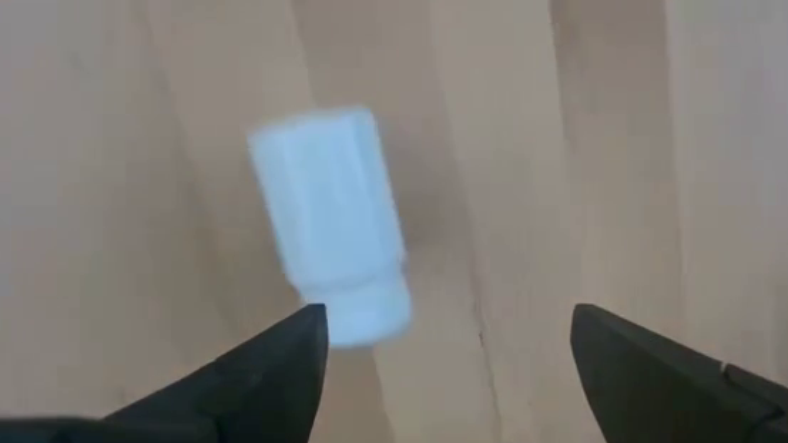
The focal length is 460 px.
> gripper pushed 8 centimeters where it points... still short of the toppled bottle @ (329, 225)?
no
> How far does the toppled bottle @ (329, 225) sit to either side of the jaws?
left by 1.3 inches
